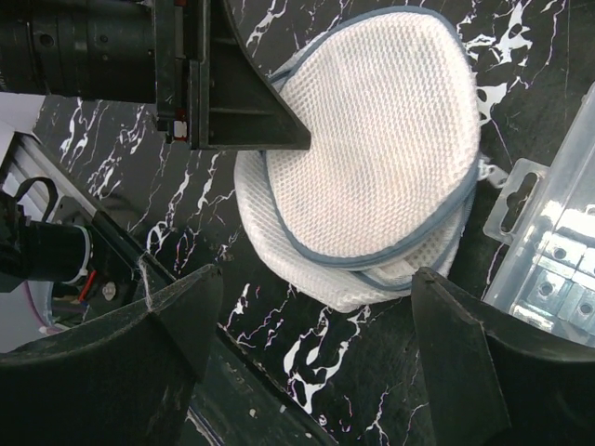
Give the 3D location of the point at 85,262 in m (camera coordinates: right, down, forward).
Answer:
(-0.224, 0.042, 0.447)

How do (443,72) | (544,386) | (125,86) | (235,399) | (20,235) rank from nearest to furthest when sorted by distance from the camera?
(544,386), (443,72), (125,86), (235,399), (20,235)

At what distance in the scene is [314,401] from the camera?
0.899ft

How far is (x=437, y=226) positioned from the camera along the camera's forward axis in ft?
0.665

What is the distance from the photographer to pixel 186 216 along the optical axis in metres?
0.389

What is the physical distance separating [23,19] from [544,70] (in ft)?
0.905

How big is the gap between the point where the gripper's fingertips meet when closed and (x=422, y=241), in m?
0.083

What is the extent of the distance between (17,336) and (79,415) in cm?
60.2

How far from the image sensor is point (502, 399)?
0.067 m

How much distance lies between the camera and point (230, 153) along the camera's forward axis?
0.368 m

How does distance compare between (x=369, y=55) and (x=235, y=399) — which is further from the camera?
(x=235, y=399)

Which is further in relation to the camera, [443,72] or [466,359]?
[443,72]

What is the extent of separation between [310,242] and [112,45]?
15.4cm

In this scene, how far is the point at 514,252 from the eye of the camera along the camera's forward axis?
0.582ft

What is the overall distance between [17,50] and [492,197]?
0.262 metres

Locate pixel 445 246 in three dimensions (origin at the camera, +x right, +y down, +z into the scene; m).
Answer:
(0.080, 0.013, 0.211)

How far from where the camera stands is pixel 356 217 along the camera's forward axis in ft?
0.795

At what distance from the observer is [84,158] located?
1.736 ft

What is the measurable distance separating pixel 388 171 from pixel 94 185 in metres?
0.398

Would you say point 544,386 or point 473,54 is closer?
point 544,386

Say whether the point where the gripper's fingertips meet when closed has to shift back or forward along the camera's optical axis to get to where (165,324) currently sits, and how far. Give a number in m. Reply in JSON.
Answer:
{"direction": "back", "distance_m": 0.049}

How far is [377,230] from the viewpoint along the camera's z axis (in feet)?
0.744

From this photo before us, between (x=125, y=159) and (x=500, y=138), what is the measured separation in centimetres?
39.5

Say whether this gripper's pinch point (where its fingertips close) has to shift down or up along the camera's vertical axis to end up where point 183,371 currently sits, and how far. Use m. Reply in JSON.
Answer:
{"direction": "down", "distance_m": 0.021}

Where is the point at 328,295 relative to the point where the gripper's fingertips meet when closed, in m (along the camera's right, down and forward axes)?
(0.012, 0.023, 0.085)

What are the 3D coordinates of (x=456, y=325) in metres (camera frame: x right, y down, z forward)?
(0.038, 0.024, 0.092)

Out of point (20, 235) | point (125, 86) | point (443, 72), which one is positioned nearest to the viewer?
point (443, 72)
